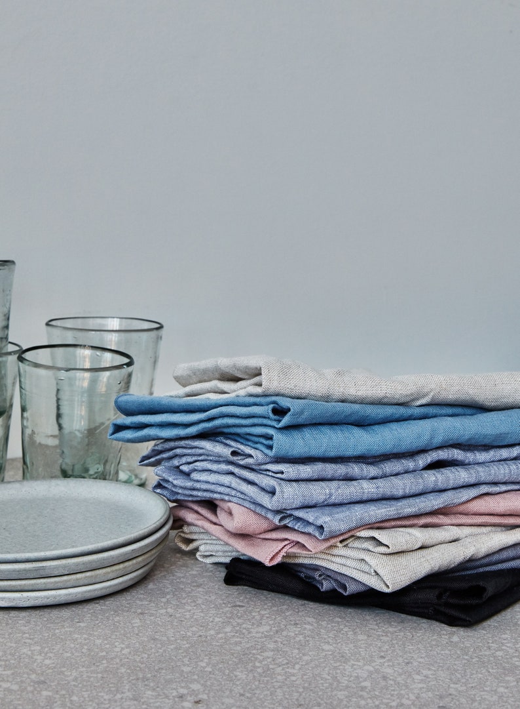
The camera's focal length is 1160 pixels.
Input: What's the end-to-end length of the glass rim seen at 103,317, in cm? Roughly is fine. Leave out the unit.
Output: 8
